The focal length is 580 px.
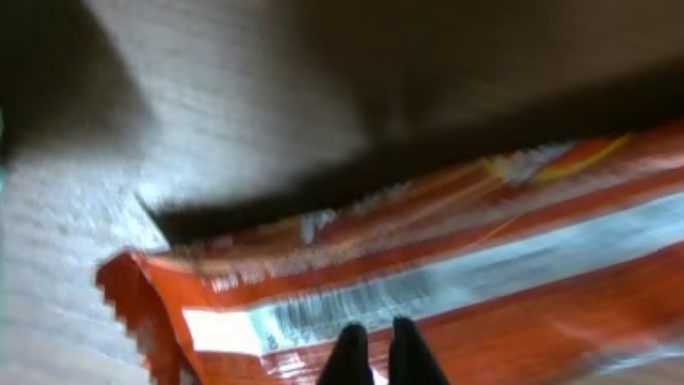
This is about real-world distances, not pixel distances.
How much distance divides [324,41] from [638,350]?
11.0 cm

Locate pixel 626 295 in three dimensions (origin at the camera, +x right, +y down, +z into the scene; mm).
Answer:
(67, 24, 134)

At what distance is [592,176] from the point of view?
124 millimetres

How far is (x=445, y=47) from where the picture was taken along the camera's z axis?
0.389 ft

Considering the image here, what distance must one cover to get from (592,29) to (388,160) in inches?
2.06

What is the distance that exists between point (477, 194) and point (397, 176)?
0.02 m

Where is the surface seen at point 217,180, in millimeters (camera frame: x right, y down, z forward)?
(-27, -3, 127)

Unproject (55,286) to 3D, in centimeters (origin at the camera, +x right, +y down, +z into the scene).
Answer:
(-6.5, 2.1, 13.5)

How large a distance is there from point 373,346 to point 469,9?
0.252ft

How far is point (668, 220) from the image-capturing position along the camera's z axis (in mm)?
126

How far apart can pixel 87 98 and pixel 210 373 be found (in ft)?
0.22

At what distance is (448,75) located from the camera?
121 mm

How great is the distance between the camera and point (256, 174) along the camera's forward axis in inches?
5.01

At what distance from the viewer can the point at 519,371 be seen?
0.467 feet

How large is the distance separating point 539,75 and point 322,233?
0.192 feet

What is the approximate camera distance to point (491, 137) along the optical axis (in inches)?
5.03

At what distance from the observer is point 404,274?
0.13 m

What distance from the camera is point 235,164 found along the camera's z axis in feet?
0.41
